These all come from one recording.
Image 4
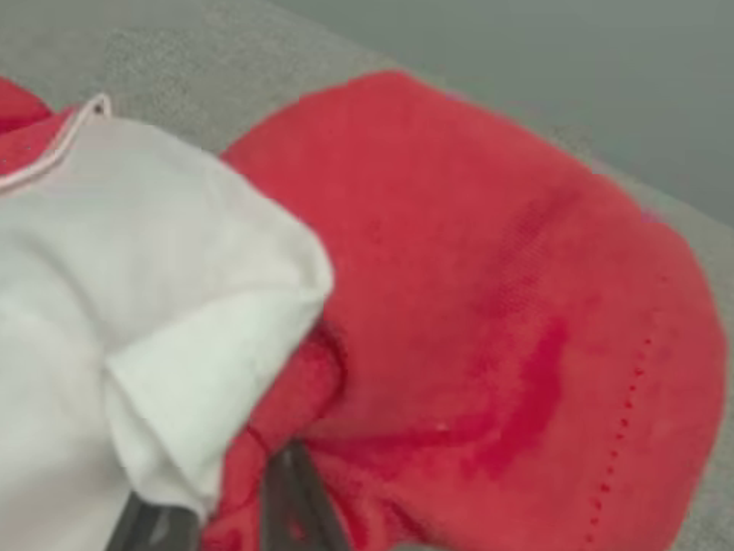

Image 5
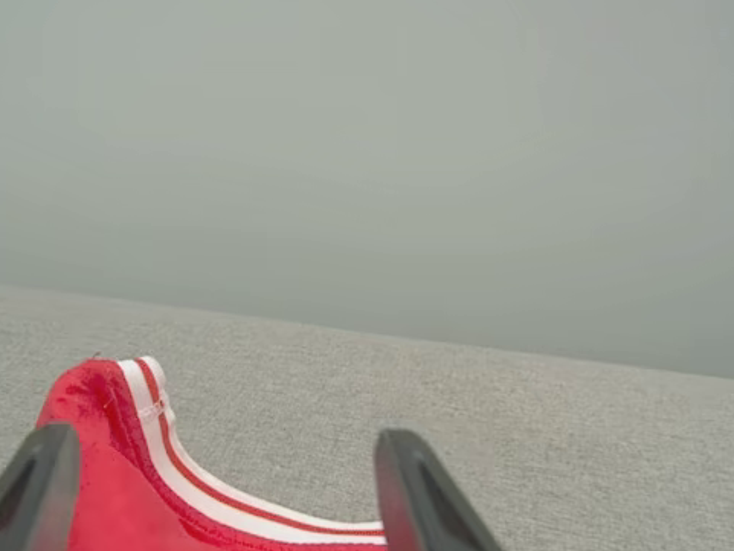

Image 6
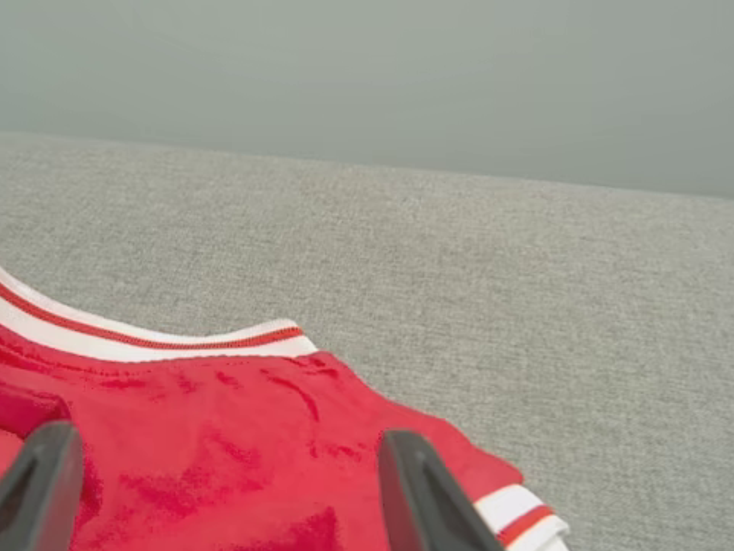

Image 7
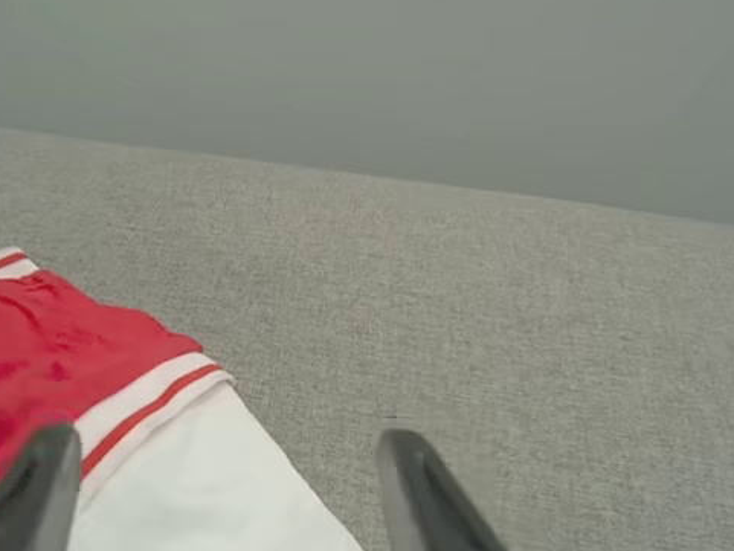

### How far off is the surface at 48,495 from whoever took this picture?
The camera is separated from the surface at 48,495 by 83 millimeters.

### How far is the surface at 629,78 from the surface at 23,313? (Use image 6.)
The 3D distance between the surface at 629,78 and the surface at 23,313 comes to 446 millimeters.

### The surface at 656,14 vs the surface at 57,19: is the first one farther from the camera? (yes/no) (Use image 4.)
Yes.

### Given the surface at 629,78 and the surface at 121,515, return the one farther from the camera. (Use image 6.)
Of the surface at 629,78 and the surface at 121,515, the one with the larger depth is the surface at 629,78.

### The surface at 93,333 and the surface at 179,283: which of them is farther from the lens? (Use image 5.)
Between the surface at 93,333 and the surface at 179,283, the object deeper in the scene is the surface at 179,283.

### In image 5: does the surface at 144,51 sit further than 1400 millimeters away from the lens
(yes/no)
No.

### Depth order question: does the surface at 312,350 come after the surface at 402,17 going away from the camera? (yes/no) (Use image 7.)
No.

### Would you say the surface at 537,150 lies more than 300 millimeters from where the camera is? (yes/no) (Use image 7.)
Yes.

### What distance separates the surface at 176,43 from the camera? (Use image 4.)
From the lens, the surface at 176,43 is about 268 millimeters away.

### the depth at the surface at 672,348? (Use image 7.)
Along the camera's viewing axis, the surface at 672,348 is 303 millimeters out.

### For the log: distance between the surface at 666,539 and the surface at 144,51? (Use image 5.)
The actual distance between the surface at 666,539 and the surface at 144,51 is close to 518 millimeters.

